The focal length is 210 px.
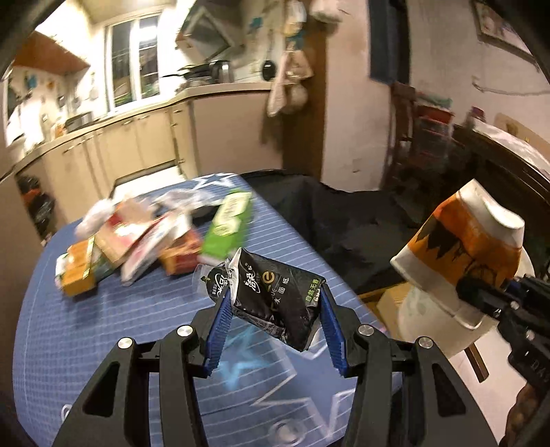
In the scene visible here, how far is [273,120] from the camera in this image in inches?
41.82

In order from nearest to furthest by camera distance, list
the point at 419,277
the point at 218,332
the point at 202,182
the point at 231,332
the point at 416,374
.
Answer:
the point at 416,374
the point at 218,332
the point at 419,277
the point at 231,332
the point at 202,182

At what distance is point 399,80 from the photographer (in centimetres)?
126.9

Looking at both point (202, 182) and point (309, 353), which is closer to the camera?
point (309, 353)

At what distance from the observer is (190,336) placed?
0.232ft

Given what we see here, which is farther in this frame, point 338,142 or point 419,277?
point 338,142

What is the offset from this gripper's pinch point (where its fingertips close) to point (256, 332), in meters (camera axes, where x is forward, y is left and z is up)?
(0.067, 0.019, -0.067)

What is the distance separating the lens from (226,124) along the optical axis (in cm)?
95.4

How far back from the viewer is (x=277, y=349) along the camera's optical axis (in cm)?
18.2

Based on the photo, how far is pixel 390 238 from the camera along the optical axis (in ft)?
2.671

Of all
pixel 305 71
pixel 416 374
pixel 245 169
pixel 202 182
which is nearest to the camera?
pixel 416 374

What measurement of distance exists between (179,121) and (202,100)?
42.9 centimetres

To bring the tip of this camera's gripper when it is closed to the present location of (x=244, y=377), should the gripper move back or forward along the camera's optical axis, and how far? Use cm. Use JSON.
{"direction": "forward", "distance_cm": 2.8}

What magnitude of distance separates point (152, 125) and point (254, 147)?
1.613 metres

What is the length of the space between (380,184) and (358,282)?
105.1cm

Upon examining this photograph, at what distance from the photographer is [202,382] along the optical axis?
0.151 metres

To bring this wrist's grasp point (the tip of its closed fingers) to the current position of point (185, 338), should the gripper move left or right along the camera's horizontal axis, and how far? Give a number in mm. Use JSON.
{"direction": "left", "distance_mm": 35}

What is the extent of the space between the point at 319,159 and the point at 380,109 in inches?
23.91

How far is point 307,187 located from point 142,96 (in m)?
2.713

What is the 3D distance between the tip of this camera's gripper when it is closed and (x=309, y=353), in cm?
10.0

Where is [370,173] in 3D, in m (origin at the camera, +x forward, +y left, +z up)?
(1.325, -0.661, 0.412)

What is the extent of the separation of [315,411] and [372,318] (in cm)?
12.0

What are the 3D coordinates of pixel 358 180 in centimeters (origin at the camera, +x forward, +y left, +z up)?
(128.3, -54.4, 34.5)

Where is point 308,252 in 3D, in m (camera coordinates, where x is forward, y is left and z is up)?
(0.293, -0.046, -0.028)

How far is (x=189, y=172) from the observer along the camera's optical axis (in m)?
1.272

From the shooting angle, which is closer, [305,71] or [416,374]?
[416,374]

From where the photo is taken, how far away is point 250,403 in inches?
5.45
